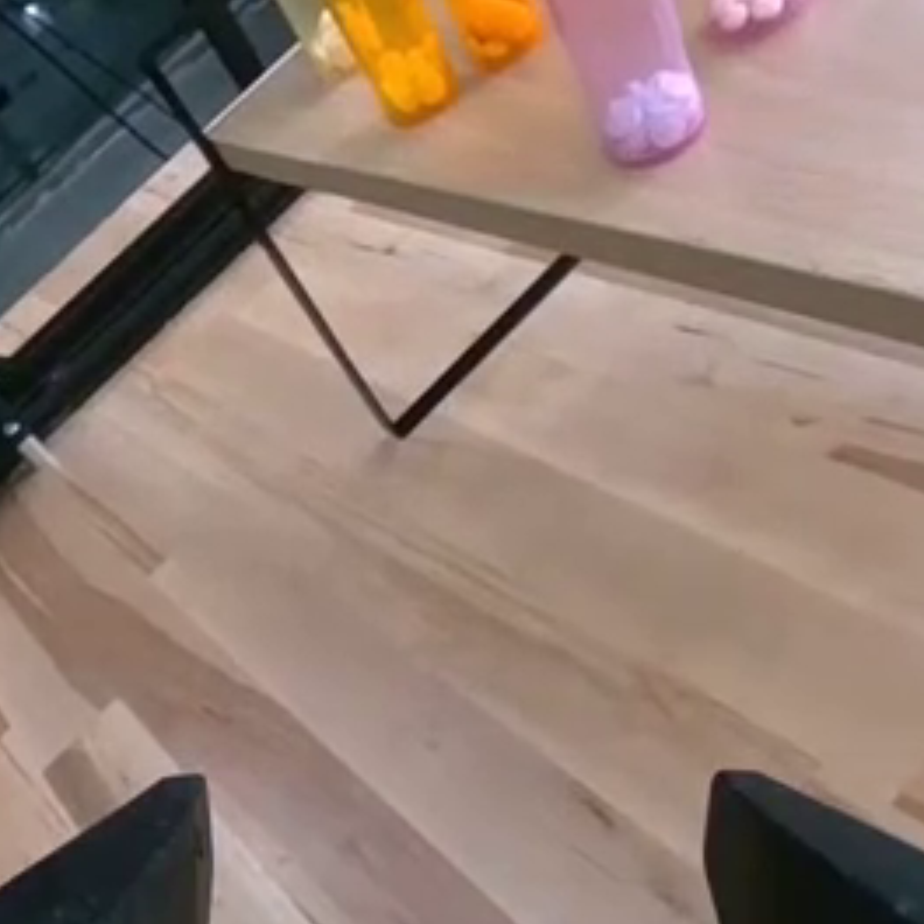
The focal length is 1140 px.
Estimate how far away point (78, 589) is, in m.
0.534
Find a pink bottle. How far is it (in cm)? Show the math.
Location: (663, 131)
Endpoints: (581, 84), (683, 56)
Apparent size = √((683 - 581)² + (84 - 56)²) = 106 px
Real size ≈ 2.2 cm
Distance from the camera = focal length · real size / apparent size = 1140 · 2.2 / 106 = 23.7 cm
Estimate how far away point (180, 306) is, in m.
0.656
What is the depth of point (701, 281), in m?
0.230
